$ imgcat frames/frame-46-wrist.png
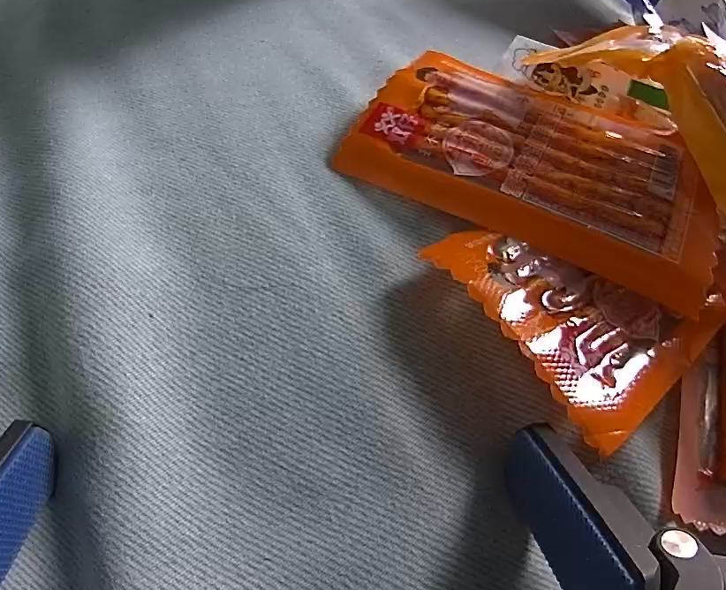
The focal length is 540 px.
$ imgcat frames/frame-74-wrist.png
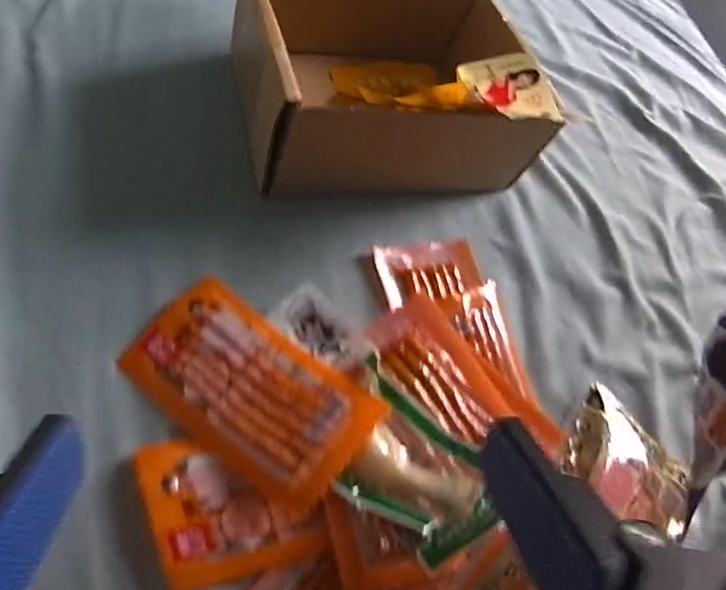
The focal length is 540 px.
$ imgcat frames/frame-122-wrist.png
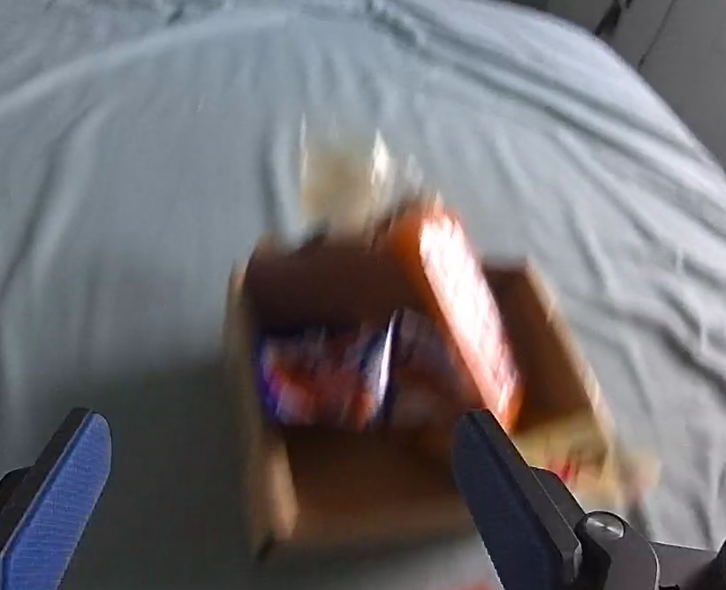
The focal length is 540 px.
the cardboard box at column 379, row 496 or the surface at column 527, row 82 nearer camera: the cardboard box at column 379, row 496
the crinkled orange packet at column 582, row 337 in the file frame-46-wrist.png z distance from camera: 4.7 in
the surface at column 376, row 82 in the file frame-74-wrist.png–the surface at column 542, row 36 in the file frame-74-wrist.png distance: 9.1 in
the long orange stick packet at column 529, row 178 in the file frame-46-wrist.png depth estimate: 5.7 in
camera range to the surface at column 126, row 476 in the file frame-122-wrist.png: 9.9 in
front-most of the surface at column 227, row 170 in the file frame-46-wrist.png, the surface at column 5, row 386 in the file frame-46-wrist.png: the surface at column 5, row 386 in the file frame-46-wrist.png
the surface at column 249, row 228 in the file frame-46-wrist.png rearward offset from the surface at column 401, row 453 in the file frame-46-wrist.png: 1.2 in
